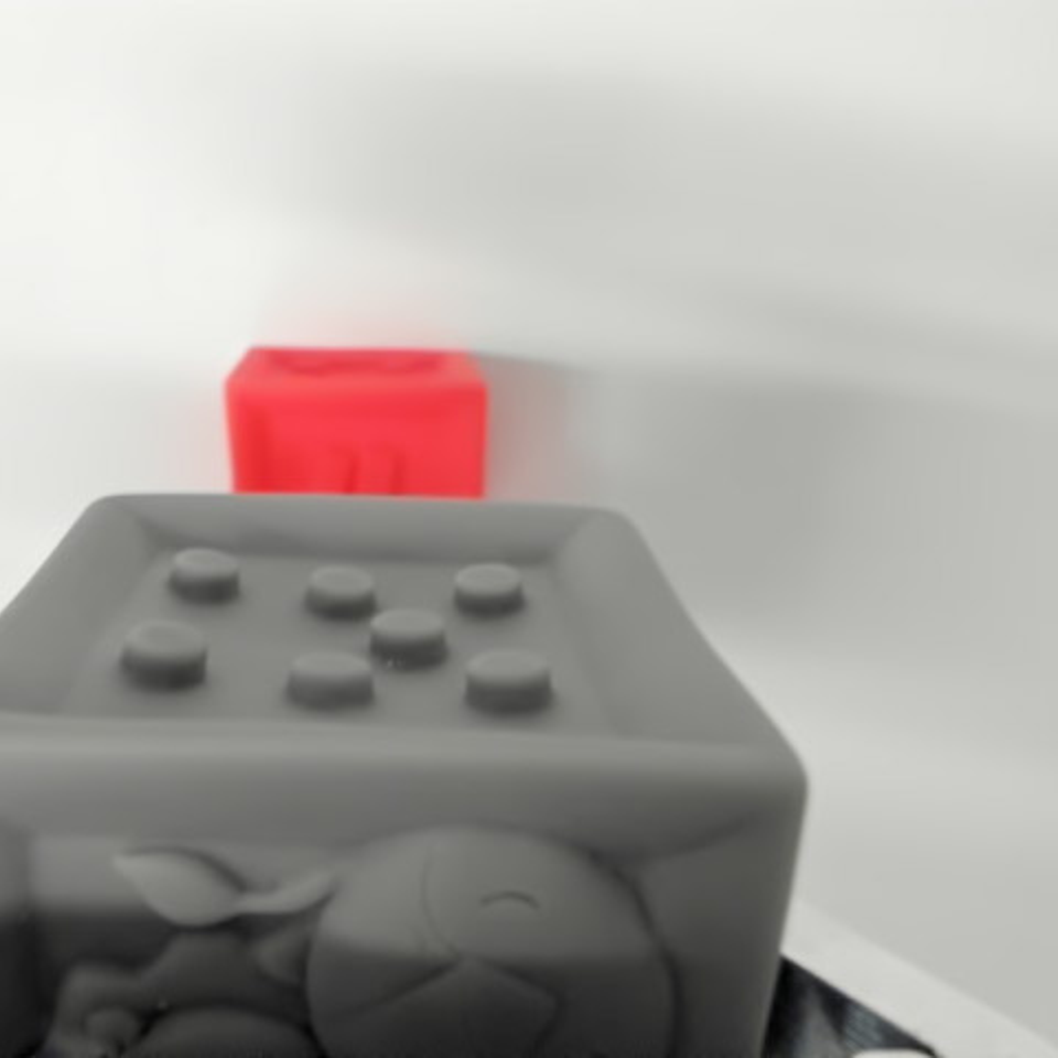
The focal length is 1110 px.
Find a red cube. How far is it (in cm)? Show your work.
Position in the image: (325, 419)
Opposite edges: (227, 417), (484, 424)
Apparent size = √((484 - 227)² + (424 - 417)²) = 257 px
True size ≈ 5.5 cm
Distance from the camera = focal length × true size / apparent size = 1110 × 5.5 / 257 = 23.8 cm
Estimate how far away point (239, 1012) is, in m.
0.076
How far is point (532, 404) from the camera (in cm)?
28.6
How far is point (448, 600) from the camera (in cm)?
9.5
